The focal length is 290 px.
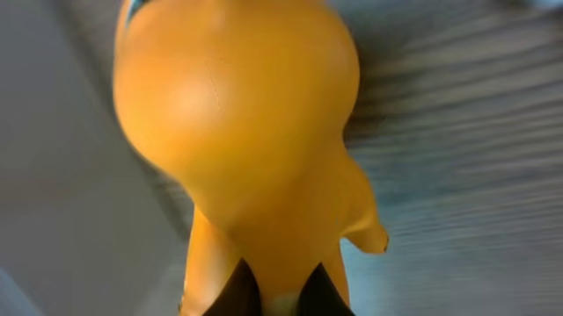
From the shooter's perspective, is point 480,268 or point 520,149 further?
point 480,268

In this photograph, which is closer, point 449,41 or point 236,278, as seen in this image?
point 236,278

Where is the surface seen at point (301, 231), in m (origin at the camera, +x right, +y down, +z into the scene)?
(0.006, 0.020, 0.078)

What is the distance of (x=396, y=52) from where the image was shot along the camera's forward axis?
12.5 centimetres

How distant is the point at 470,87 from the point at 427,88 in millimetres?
17

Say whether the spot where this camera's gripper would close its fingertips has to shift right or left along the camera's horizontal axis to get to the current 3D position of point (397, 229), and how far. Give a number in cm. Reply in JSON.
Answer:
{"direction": "right", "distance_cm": 6.8}

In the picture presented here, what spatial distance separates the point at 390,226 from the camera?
16.4cm

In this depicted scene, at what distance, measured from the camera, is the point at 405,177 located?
0.491ft

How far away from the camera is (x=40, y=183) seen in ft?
0.40

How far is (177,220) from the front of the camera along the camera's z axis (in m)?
0.20

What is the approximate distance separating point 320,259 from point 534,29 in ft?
0.41

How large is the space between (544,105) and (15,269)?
0.23m

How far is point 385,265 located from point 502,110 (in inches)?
4.24

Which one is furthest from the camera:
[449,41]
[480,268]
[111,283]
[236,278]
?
[480,268]

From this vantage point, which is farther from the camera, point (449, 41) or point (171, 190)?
point (171, 190)

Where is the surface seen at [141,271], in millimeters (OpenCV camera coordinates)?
(-79, 66, 162)

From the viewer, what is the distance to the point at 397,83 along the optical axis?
0.13m

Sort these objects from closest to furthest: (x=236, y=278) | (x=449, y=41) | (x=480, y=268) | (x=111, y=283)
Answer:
1. (x=236, y=278)
2. (x=449, y=41)
3. (x=111, y=283)
4. (x=480, y=268)

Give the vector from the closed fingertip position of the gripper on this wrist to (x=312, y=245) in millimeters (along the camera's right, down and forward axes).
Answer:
(10, -10, -16)

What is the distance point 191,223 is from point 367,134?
12.8 cm

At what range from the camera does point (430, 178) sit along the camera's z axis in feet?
0.48

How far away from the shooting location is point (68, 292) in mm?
123

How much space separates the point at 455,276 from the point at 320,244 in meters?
0.14

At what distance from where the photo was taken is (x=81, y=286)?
0.424 feet

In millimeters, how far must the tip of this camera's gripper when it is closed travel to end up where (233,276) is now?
28

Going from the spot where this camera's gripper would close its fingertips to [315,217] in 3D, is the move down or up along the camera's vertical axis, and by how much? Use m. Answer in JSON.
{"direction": "up", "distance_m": 0.018}

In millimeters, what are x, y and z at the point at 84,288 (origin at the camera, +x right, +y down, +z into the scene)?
(-90, 61, 130)
